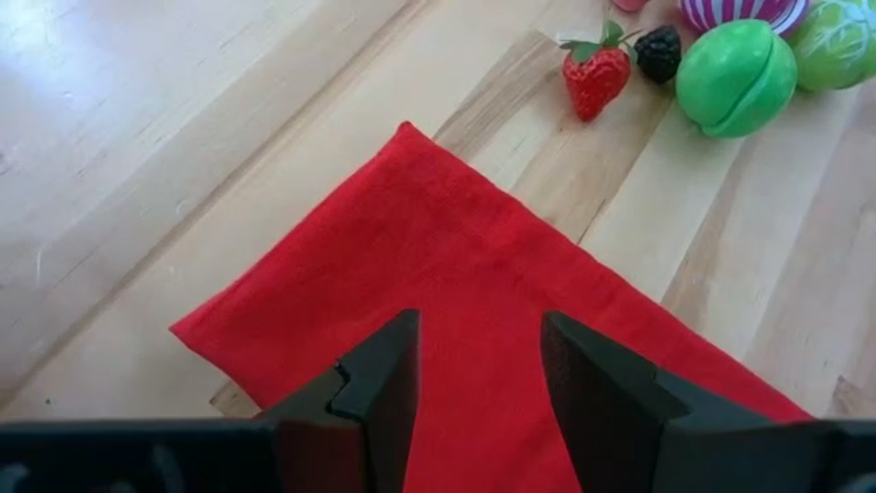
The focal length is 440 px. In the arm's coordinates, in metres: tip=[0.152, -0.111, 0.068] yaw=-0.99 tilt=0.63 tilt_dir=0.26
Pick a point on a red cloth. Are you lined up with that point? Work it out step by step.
Red cloth: at (452, 301)
Going straight down, the gripper lands at: (425, 341)
Offset right in the image ~ 0.011 m
Offset up in the image ~ 0.017 m
Image right, in the arm's axes = (cos(yaw), sin(yaw)) = (cos(-0.99), sin(-0.99)) = (0.549, -0.836)
Image up, in the arm's axes = (-sin(yaw), cos(yaw)) = (0.836, 0.549)
Move = offset right * image right + offset up * image up = 0.011 * (0.549, -0.836) + 0.017 * (0.836, 0.549) = (0.020, 0.000) m
Target = tip + move = (0.152, -0.111) + (0.020, 0.000) = (0.172, -0.111) m
Length of the move = sqrt(0.020**2 + 0.000**2) = 0.02000 m
Lined up (within 0.02 m)? 0.02000 >= 0.02, so no
